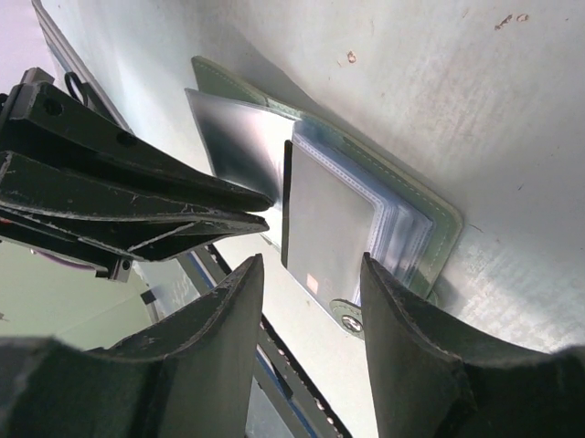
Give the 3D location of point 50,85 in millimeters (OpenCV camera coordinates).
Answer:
(-107, -59, 179)

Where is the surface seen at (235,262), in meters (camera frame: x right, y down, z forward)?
(-0.049, 0.038, 0.345)

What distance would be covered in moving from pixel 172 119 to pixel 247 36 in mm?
157

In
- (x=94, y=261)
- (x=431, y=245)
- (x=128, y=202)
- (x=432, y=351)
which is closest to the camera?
(x=432, y=351)

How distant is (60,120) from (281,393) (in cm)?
30.2

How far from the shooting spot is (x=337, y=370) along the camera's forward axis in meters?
0.262

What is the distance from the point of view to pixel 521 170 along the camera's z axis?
106 millimetres

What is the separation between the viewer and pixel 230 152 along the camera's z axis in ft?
0.722

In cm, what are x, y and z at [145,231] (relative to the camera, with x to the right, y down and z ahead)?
(-8.0, 0.7, 22.1)

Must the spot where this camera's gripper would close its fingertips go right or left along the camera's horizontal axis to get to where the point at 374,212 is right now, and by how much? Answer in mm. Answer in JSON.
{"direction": "right", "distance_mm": 23}

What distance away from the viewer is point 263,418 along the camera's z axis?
48.5 centimetres

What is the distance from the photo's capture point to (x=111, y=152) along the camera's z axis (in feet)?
0.630

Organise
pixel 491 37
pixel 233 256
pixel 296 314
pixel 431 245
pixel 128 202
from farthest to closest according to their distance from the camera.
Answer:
pixel 233 256 > pixel 296 314 > pixel 128 202 > pixel 431 245 > pixel 491 37

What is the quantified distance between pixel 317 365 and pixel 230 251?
0.119 meters

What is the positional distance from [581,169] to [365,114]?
75 mm

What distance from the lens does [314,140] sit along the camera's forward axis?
0.162m

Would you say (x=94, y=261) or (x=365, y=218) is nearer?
(x=365, y=218)

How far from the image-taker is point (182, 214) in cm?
19.8

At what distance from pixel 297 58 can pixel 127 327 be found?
181.9 cm

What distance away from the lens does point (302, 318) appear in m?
0.276

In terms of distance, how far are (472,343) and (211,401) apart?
49 mm

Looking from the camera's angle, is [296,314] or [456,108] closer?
[456,108]

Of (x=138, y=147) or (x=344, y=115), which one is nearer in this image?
(x=344, y=115)

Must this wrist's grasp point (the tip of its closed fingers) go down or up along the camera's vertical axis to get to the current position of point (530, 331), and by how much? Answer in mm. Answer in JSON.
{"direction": "down", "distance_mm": 20}

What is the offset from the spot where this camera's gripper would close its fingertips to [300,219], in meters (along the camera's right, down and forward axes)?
(-0.003, -0.017, 0.040)

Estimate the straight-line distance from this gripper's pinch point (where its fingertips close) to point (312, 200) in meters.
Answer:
0.036

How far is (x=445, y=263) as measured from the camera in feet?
0.470
